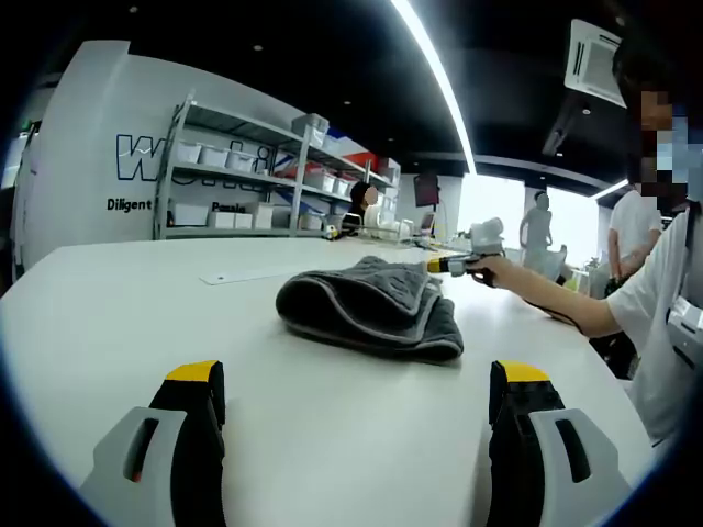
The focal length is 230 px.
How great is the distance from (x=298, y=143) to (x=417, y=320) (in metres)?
3.027

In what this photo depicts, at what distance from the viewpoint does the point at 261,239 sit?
3.524 feet

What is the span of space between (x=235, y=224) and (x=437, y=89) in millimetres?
3260

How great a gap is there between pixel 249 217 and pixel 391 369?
104.49 inches

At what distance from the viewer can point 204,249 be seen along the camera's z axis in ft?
1.961

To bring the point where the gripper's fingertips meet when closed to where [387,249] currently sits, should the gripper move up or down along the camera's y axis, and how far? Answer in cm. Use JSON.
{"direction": "up", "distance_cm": 12.0}

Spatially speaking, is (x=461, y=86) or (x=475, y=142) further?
(x=475, y=142)

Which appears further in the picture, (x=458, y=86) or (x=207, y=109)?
(x=458, y=86)

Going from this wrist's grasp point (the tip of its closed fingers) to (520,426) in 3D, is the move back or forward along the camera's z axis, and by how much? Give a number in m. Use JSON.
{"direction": "back", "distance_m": 0.070}

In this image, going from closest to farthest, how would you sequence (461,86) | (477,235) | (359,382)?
(359,382) → (477,235) → (461,86)

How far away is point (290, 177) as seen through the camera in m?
3.189

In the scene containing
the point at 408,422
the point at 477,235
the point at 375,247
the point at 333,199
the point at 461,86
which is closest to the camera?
the point at 408,422

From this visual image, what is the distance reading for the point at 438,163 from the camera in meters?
5.943

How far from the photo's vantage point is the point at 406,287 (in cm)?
27.2

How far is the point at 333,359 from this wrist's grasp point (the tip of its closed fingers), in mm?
70

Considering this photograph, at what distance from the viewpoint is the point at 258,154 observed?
2693mm

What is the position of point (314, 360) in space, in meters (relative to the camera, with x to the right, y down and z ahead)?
(-0.033, 0.081, 0.180)

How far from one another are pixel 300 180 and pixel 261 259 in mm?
2251

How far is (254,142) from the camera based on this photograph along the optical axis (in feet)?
8.402

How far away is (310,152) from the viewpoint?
299.8 centimetres

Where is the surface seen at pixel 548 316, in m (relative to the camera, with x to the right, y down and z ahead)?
(0.386, 0.107, 0.330)

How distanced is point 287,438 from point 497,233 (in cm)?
46.0

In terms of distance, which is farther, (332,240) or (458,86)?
(458,86)

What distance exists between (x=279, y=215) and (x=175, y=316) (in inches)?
118.02

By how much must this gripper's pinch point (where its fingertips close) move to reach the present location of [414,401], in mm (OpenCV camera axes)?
(45, 47, 14)

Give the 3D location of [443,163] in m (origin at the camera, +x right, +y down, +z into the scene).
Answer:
(2.558, -2.876, 5.889)

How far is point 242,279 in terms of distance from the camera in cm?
37.1
